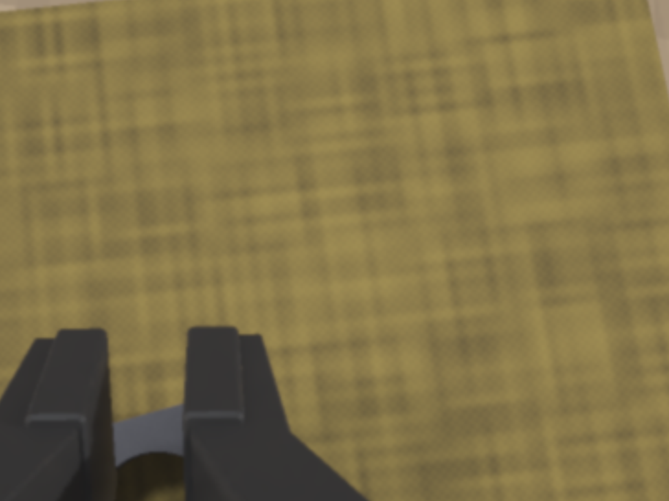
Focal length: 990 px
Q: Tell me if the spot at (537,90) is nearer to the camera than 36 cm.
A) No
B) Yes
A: B
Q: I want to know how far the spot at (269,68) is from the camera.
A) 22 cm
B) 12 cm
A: A
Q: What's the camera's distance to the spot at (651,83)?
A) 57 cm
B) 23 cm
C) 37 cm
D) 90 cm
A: B
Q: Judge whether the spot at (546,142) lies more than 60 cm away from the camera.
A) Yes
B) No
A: B
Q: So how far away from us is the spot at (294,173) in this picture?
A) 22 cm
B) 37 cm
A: A
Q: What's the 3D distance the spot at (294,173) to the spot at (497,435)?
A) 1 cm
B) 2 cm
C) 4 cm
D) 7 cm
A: D
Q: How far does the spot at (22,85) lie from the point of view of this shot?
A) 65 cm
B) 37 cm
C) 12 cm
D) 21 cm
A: D
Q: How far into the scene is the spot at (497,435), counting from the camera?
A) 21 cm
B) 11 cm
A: A
